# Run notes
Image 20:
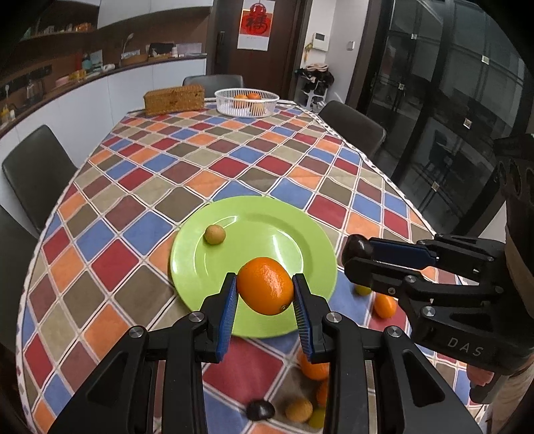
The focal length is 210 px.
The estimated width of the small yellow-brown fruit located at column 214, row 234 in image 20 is 3.1 centimetres.
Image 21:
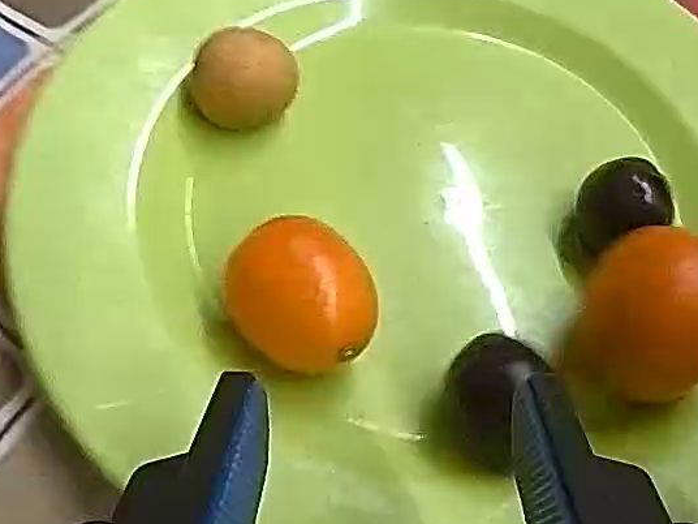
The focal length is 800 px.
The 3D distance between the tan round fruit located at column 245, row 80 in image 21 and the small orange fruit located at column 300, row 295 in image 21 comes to 6.8 centimetres.
